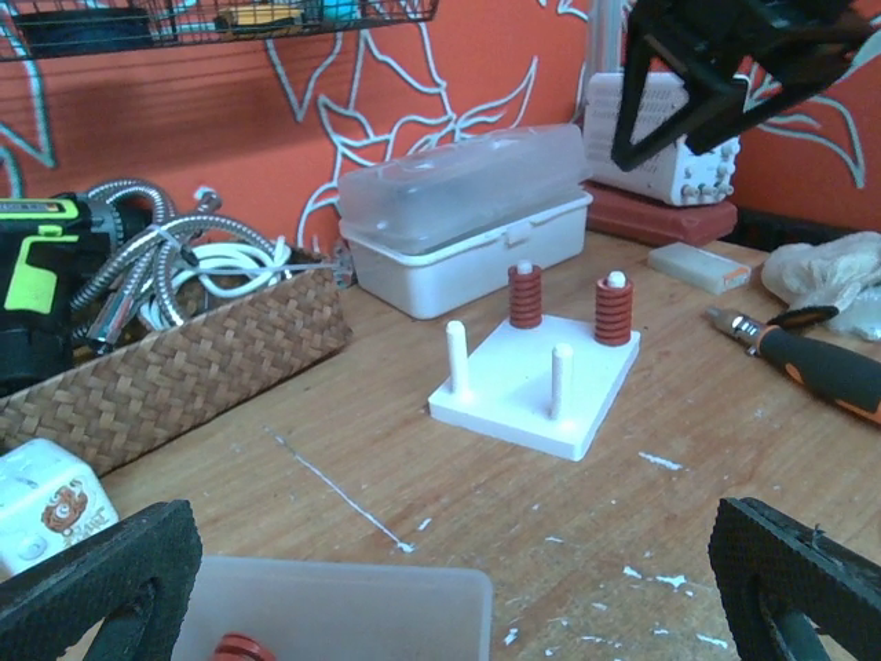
The span of the small red spring @ (613,327) along its longest direction is 62mm.
The camera sees the white plastic box @ (427,285) at a depth of 521mm.
Measured from the camera, the closer of the orange-handled screwdriver @ (840,375) and the small red spring @ (613,327) is the orange-handled screwdriver.
The physical width of the small red spring @ (613,327) comes out to 28mm.
